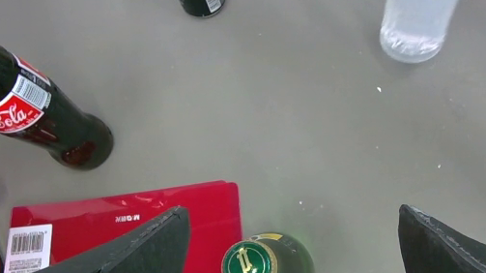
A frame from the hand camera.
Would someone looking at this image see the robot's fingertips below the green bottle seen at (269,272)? No.
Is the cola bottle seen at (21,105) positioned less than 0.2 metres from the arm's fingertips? No.
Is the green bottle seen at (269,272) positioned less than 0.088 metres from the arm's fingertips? Yes.
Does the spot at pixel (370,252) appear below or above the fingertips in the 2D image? Below.
